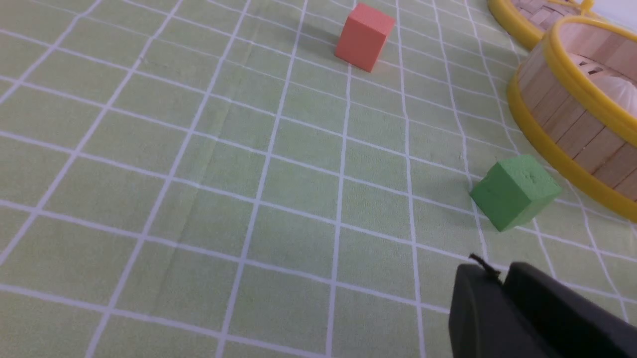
Query: Give me the width of the green cube, please.
Options: 2.7 cm | 1.5 cm | 4.9 cm
Result: 4.9 cm
